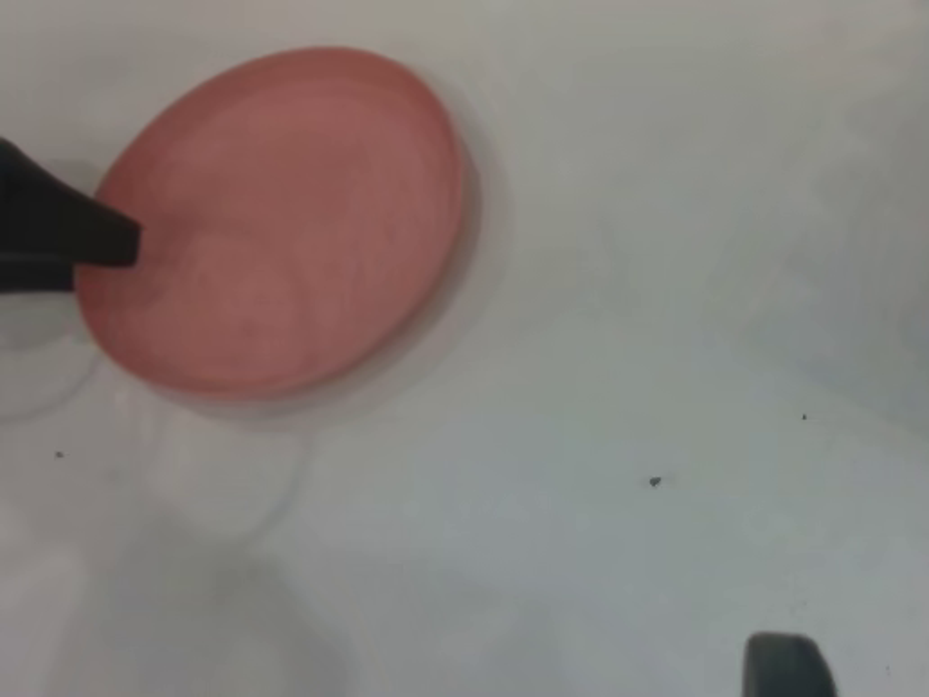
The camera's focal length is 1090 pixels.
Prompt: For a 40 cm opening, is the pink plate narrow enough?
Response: yes

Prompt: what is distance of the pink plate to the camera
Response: about 57 cm

